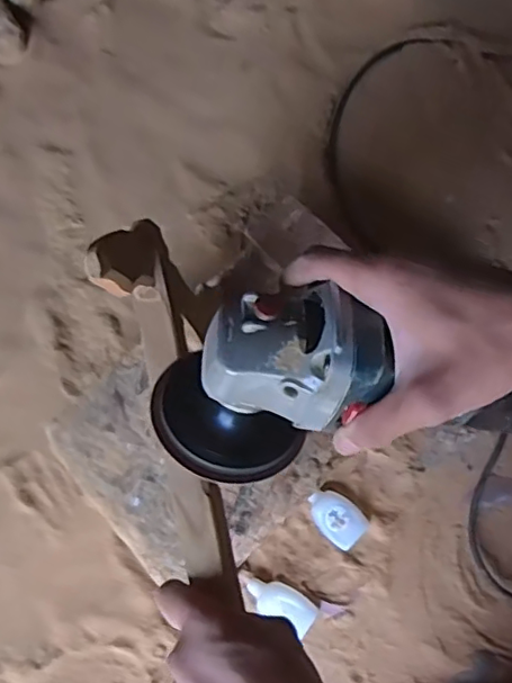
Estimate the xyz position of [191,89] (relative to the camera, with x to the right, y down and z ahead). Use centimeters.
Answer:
(-7.8, -32.7, 88.5)

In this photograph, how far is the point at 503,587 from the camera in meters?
0.626

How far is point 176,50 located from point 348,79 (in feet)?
0.769

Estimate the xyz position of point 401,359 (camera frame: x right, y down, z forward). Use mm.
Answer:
(74, 9, 319)

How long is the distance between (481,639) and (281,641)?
0.367 metres

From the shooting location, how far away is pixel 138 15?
92.3cm

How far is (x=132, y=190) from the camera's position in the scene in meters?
0.864

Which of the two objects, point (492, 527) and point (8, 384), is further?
point (8, 384)

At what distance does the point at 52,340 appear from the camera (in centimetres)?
79.1

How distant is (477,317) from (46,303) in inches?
23.57

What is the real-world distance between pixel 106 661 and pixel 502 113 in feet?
2.626

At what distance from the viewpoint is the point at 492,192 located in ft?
2.558

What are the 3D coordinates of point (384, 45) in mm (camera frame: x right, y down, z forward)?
(176, -396, 876)

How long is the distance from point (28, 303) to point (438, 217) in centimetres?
49.4

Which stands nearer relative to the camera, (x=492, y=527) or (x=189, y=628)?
(x=189, y=628)

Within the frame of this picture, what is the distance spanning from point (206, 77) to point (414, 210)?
0.331 m

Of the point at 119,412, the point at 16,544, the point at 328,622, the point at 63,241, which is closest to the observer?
the point at 119,412

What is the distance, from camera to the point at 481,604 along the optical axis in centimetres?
64.0

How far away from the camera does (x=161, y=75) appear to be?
895mm

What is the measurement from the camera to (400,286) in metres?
0.313

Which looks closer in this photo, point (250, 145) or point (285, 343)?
point (285, 343)

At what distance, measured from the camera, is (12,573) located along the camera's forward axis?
724 millimetres

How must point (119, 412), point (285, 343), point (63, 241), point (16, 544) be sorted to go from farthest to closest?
point (63, 241) → point (16, 544) → point (119, 412) → point (285, 343)
